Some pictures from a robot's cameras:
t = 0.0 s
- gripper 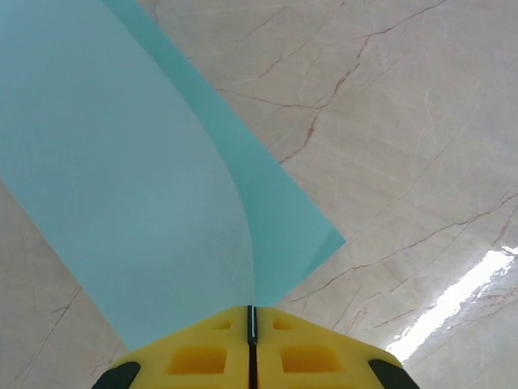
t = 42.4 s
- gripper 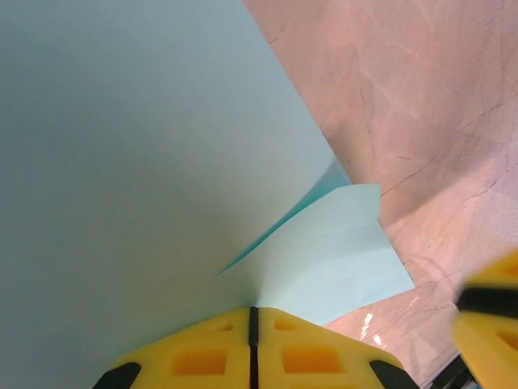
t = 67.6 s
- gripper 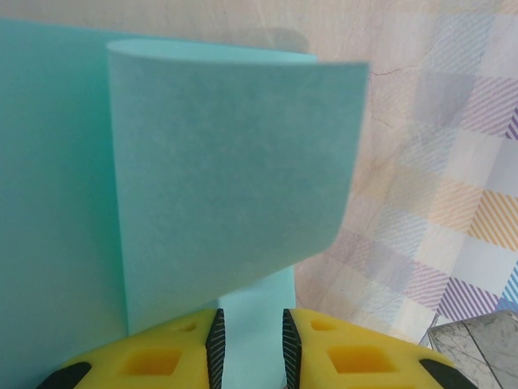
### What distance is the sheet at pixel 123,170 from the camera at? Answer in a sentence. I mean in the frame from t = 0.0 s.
From the look of it, the sheet at pixel 123,170 is 14.2 cm from the camera.

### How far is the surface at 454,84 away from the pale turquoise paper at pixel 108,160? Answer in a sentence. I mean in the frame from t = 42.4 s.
The Euclidean distance from the surface at 454,84 to the pale turquoise paper at pixel 108,160 measures 9.7 cm.

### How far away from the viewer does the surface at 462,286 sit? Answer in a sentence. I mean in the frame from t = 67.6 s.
The surface at 462,286 is at a depth of 63.8 cm.

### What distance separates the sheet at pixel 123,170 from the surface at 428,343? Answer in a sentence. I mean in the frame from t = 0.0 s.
The segment joining the sheet at pixel 123,170 and the surface at 428,343 has a length of 14.0 cm.

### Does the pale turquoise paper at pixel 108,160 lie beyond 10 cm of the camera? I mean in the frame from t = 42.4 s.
no

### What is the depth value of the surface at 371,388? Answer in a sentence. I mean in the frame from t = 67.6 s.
The depth of the surface at 371,388 is 5.6 cm.

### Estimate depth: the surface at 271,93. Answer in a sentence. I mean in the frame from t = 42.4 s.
The surface at 271,93 appears at a camera distance of 6.2 cm.

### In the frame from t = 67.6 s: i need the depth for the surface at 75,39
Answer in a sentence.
The camera sees the surface at 75,39 at a depth of 4.7 cm.

